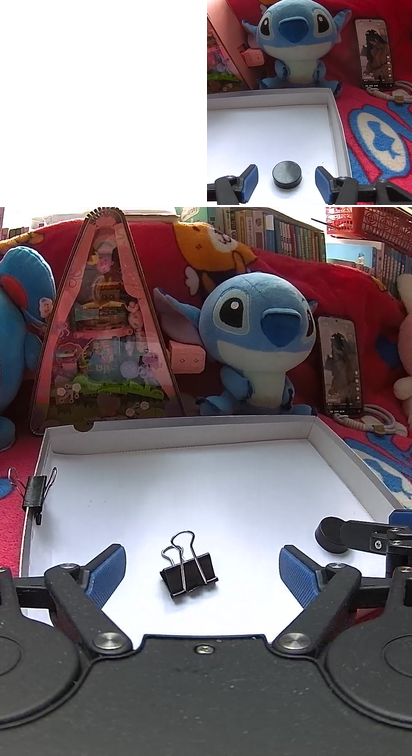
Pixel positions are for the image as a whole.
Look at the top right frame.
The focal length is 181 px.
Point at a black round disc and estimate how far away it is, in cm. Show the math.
Location: (287, 174)
Endpoints: (273, 177), (301, 172)
Size in pixels = sqrt((301 - 273)**2 + (177 - 172)**2) = 28 px
Actual size ~ 3.2 cm
Distance = focal length * actual size / size in pixels = 181 * 3.2 / 28 = 20.7 cm
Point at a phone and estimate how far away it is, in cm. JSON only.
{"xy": [374, 53], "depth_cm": 33.4}
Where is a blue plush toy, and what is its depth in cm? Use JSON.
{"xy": [295, 43], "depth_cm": 27.4}
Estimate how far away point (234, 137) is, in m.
0.27
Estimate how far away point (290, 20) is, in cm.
25.0
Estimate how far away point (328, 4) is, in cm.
31.7
